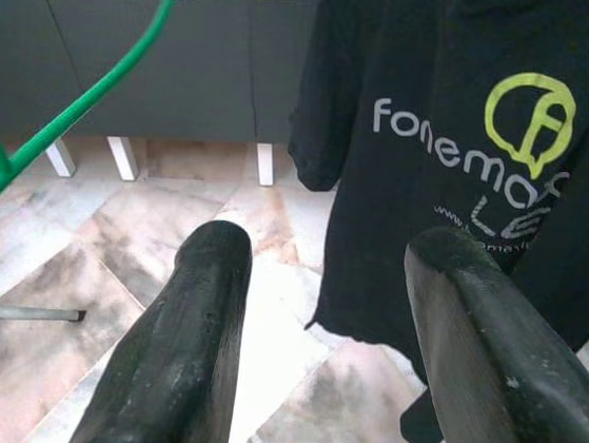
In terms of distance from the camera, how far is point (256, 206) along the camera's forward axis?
1.201m

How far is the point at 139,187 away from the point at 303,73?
0.930 m

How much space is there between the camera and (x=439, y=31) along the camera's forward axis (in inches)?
13.08

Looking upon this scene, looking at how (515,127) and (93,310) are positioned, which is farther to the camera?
(93,310)

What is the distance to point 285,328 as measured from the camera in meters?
0.936

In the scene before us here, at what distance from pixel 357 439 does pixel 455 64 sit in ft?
2.259

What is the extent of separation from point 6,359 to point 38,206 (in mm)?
472

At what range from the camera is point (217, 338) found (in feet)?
0.212

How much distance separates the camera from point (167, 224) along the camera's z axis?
3.792 ft

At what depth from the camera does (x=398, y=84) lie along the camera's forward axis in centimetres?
38.8

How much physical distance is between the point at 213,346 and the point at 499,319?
0.044 meters

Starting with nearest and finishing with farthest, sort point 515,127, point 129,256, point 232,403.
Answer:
1. point 232,403
2. point 515,127
3. point 129,256

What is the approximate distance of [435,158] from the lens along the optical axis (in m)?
0.395

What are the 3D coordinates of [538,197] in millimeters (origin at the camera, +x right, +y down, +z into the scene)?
(189, -18, 330)

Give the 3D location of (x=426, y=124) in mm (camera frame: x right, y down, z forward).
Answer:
(121, -89, 394)

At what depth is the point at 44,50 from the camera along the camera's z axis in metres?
0.909

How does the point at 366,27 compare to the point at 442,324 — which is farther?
the point at 366,27
